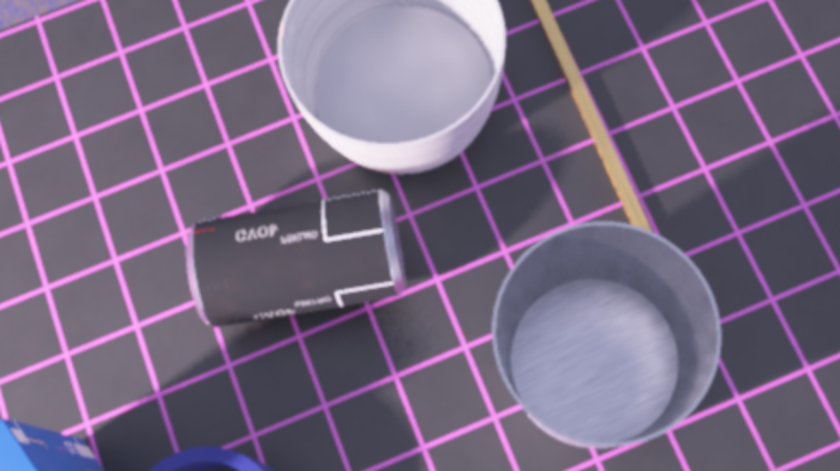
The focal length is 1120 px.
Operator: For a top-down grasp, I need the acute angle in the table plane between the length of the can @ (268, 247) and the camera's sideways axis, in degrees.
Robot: 9
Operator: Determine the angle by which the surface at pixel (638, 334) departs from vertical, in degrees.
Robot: 90
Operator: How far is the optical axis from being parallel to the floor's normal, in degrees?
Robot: 16
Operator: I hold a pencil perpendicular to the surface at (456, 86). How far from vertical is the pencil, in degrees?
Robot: 0
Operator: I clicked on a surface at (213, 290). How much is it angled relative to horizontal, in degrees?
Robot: 34
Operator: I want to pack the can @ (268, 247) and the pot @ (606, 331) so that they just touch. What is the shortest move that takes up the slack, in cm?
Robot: 6.6
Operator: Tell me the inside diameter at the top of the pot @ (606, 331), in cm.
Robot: 11.6
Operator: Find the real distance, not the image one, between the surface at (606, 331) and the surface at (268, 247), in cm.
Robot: 21.1
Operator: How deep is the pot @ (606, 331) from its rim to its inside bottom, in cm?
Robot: 9.5
